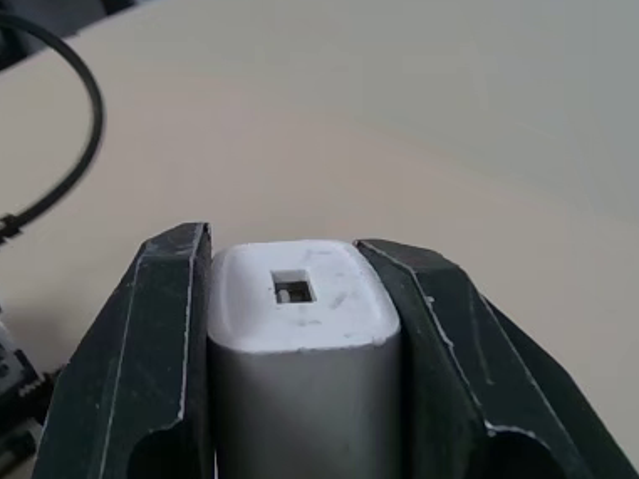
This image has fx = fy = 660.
- the white charger located at [304, 365] distance from viewpoint: 2.8 inches.
- lens-to-spot at pixel [401, 375] distance: 3.0 inches.
- Euclidean the white charger located at [304, 365]–the spot at pixel [401, 375]: 0.5 inches.
- the spot at pixel [361, 216] to the spot at pixel [230, 253] depth separation: 10.8 inches.
- the spot at pixel [500, 434] z distance from camera: 2.5 inches.
